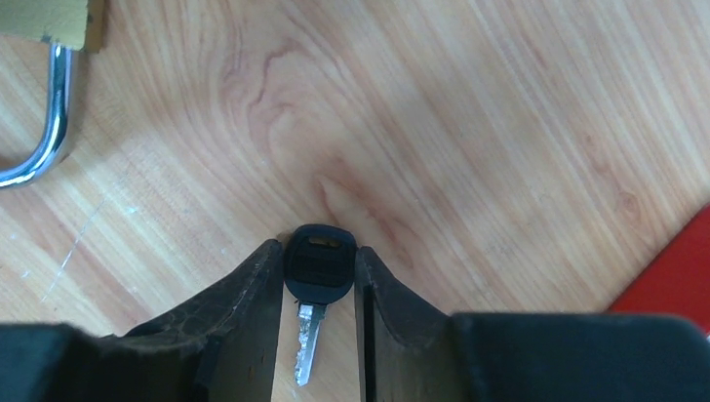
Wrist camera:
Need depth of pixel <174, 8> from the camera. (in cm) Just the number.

13.0

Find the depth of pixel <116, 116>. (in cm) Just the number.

13.6

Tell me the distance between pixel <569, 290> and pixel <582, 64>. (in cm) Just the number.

8.2

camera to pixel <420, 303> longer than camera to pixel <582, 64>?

no

